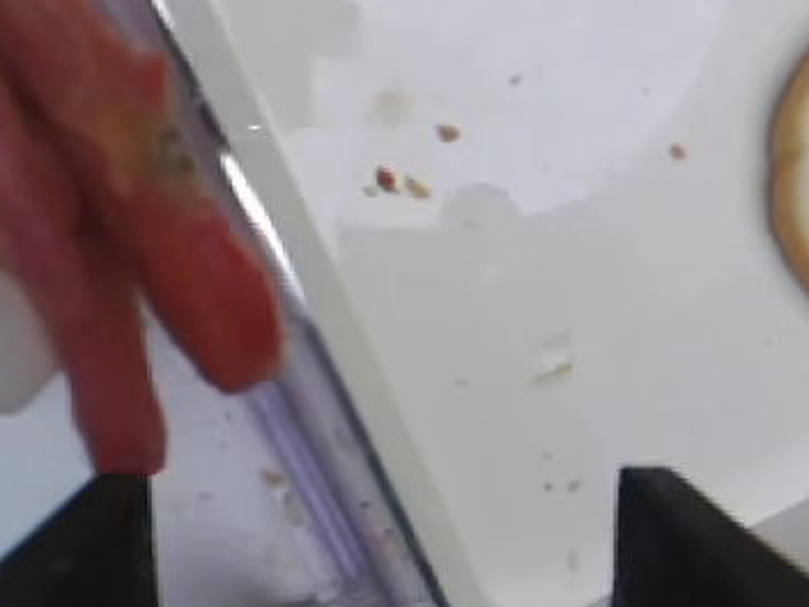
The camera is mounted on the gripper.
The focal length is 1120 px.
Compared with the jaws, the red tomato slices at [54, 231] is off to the left.
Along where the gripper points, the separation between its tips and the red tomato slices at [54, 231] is 53 millimeters.
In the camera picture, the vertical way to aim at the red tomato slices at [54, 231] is up.
